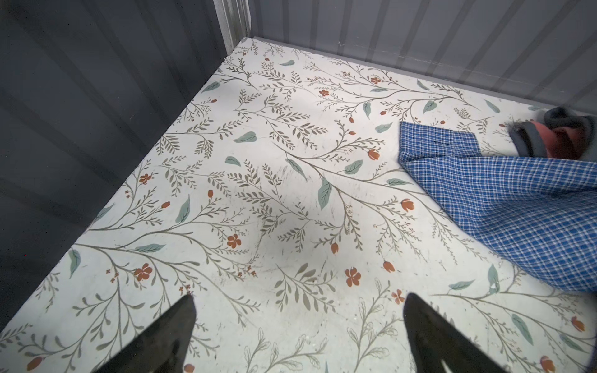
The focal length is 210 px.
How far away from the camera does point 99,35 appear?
0.23m

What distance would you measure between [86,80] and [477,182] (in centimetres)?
45.8

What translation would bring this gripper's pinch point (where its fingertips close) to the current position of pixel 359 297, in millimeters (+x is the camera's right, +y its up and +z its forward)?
(59, -50, 107)

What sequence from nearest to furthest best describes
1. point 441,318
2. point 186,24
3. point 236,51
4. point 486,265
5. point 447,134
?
point 441,318
point 486,265
point 447,134
point 186,24
point 236,51

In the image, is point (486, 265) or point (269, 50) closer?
point (486, 265)

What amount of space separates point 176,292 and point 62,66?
0.772 ft

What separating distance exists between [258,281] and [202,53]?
0.38 m

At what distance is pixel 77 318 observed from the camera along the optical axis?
189 millimetres

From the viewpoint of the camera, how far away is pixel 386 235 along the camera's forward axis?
0.23 meters

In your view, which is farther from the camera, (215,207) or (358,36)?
(358,36)

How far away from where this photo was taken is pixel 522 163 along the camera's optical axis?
240 mm

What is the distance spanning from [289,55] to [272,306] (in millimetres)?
373

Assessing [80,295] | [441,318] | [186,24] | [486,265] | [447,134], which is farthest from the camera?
[186,24]

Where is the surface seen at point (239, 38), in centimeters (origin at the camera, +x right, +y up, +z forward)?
(-12.0, 28.0, 42.5)

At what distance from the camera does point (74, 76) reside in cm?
21.5

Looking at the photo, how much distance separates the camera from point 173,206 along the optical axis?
0.788ft

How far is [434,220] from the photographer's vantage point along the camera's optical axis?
240 millimetres

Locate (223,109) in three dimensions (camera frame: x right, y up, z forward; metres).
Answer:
(-0.112, 0.106, 0.311)

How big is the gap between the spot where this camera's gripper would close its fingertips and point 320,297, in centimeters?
11.9

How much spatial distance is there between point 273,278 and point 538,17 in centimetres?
47.4

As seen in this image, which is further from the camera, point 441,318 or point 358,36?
point 358,36

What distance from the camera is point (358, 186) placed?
258mm

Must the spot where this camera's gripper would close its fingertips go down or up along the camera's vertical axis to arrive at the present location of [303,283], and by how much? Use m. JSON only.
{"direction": "down", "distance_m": 0.039}

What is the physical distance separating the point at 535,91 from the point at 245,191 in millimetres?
502

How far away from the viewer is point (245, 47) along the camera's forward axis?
0.38 meters

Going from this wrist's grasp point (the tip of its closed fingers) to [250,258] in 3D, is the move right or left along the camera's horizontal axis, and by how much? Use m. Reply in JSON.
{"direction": "left", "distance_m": 0.049}

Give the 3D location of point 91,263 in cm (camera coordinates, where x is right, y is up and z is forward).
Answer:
(-20.8, -7.2, 21.0)
